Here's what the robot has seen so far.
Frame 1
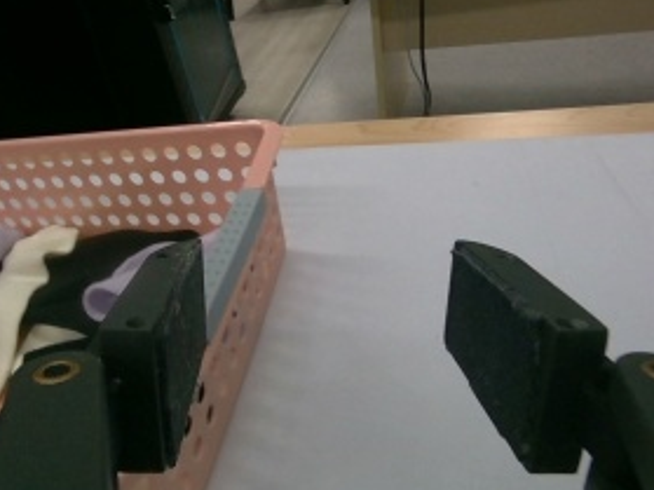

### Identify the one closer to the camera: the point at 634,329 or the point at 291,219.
The nearer one is the point at 634,329.

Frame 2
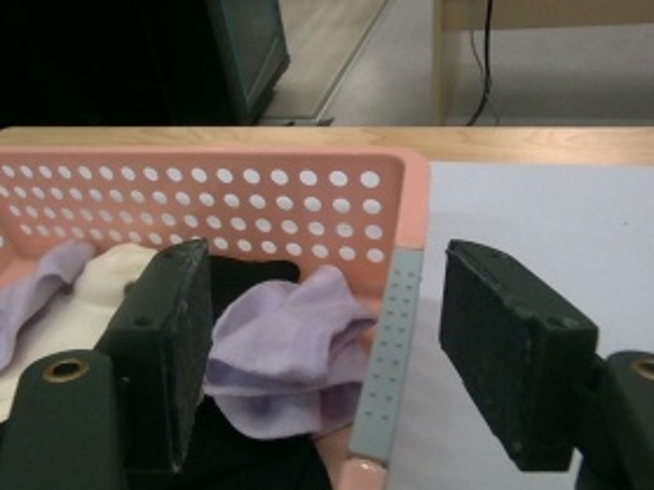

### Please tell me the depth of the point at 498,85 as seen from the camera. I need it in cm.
183.8 cm or so.

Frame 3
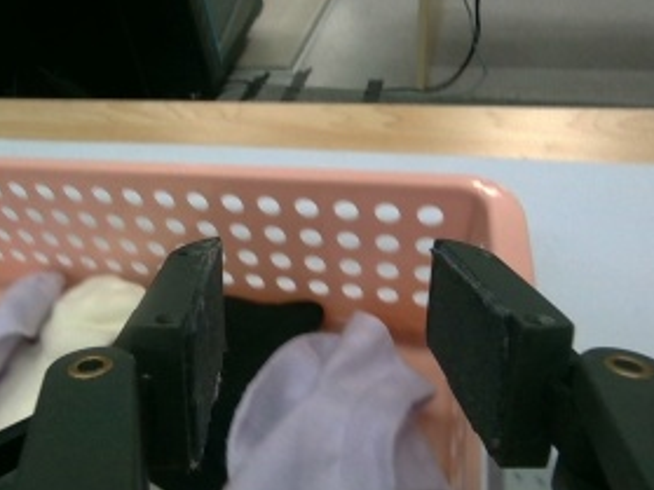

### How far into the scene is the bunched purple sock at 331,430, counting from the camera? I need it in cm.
Roughly 16.1 cm from the viewpoint.

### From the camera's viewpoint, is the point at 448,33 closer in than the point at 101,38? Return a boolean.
False

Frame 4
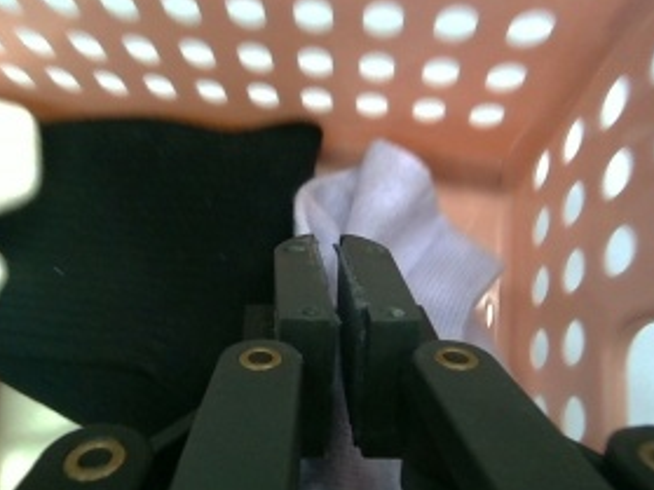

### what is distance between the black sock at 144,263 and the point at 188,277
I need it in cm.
1.2 cm or so.

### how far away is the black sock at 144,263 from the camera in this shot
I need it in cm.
Roughly 12.4 cm.

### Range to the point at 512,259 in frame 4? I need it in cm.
Roughly 14.4 cm from the viewpoint.

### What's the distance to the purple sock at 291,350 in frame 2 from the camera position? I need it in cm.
I'd say 20.2 cm.

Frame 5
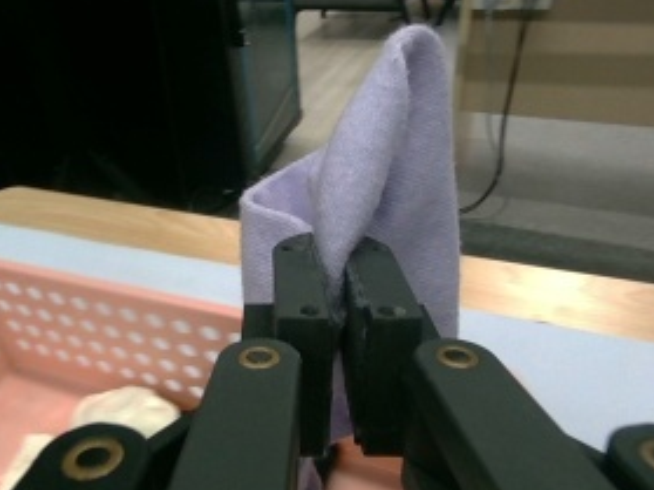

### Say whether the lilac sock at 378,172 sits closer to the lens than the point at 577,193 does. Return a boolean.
True

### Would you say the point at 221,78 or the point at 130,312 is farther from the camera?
The point at 221,78, it's more distant.

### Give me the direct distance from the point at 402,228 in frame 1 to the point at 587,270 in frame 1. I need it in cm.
Around 10.2 cm, point to point.

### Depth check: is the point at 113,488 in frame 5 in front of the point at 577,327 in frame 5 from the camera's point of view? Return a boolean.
True

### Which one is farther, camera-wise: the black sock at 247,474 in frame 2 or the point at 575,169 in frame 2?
It would be the point at 575,169 in frame 2.

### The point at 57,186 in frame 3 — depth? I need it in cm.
The point at 57,186 in frame 3 sits about 21.1 cm away.

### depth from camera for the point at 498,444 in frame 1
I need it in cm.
The depth is 20.7 cm.

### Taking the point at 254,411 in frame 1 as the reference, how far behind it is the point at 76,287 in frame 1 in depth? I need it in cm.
4.3 cm more distance.

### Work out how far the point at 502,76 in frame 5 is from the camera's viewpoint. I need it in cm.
I'd estimate 129.9 cm.

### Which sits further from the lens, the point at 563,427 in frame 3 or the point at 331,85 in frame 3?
That would be the point at 331,85 in frame 3.

